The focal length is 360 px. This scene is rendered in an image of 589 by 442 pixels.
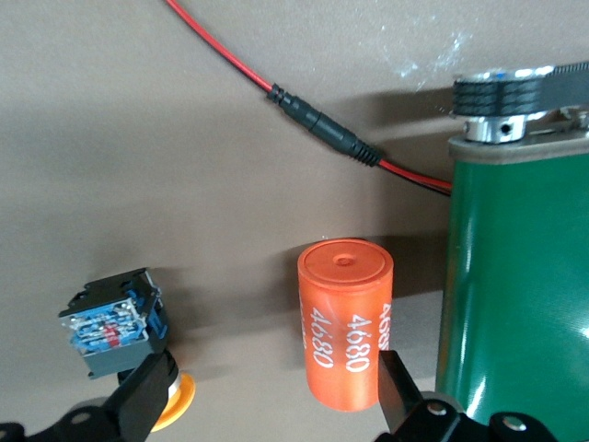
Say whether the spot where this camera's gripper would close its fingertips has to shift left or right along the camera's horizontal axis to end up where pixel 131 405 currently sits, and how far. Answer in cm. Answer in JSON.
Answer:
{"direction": "left", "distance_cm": 4.5}

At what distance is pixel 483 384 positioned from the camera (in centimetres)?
15.7

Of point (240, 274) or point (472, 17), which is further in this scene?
point (240, 274)

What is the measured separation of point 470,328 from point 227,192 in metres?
0.123

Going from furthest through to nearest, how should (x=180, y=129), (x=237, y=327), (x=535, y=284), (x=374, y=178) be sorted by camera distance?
(x=237, y=327) → (x=374, y=178) → (x=180, y=129) → (x=535, y=284)

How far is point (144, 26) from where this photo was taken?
14.2 cm

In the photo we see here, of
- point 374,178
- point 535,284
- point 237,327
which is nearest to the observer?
point 535,284

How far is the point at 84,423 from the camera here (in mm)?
101

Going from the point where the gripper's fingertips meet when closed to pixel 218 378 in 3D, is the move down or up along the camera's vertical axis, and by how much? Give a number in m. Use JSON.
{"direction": "down", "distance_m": 0.034}

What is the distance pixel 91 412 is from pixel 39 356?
0.417ft

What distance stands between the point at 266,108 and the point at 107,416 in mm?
131

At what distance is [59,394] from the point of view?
0.211 metres

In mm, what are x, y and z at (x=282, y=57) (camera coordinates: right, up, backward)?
(-7, 72, -153)

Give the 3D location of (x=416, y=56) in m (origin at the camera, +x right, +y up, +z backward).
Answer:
(0.054, 0.076, -0.160)

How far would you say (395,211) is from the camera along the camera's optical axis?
0.190 meters

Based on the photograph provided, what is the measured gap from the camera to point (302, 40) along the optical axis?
0.151m

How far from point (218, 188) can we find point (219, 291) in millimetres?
59

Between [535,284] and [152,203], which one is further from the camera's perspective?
[152,203]

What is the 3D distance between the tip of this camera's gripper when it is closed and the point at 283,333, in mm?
50

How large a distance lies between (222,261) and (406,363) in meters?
0.142

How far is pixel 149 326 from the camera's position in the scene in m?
0.172

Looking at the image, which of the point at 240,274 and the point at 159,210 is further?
the point at 240,274

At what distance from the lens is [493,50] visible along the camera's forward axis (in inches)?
6.42

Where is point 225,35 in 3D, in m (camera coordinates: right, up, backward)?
(-0.030, 0.079, -0.147)

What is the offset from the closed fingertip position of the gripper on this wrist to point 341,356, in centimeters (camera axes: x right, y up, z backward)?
(3.2, -0.1, -0.7)

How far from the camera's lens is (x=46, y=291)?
0.183 m

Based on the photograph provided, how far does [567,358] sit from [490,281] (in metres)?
0.061
